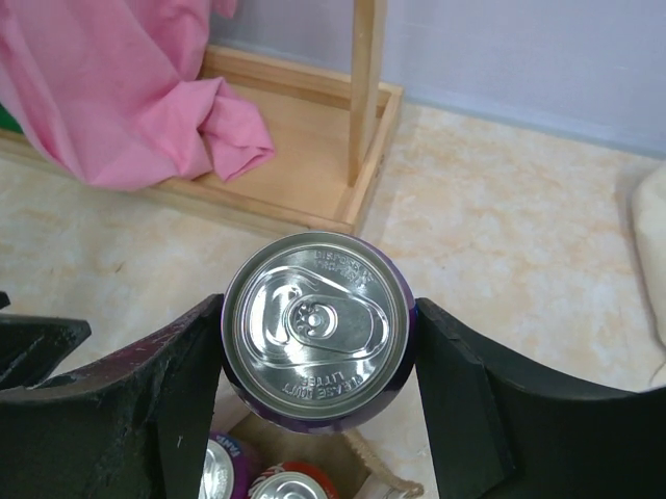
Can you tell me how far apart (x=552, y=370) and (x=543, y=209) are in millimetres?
467

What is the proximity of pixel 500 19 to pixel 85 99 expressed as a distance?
46.5cm

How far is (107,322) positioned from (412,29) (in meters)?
0.510

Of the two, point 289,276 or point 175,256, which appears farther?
point 175,256

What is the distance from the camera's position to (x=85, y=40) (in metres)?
0.377

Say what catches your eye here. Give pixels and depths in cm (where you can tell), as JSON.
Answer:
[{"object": "bag", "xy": [354, 473], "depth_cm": 36.1}, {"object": "rope handle", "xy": [387, 475]}, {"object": "purple beverage can", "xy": [319, 331], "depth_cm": 11.8}]

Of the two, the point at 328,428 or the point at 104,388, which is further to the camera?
the point at 328,428

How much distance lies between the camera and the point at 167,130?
0.475 metres

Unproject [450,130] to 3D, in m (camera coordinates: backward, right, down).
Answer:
(-0.554, 0.160, -0.167)

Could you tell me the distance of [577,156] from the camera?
53.3 cm

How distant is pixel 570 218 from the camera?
488 mm

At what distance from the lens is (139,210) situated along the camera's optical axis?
49.5cm

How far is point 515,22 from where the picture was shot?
0.478 metres

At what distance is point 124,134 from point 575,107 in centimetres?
56.5

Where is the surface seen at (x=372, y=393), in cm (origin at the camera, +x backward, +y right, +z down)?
(-11.4, 1.1, 3.9)

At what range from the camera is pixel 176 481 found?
10.0 cm

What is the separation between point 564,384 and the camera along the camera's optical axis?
74mm

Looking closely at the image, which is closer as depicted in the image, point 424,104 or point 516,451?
point 516,451
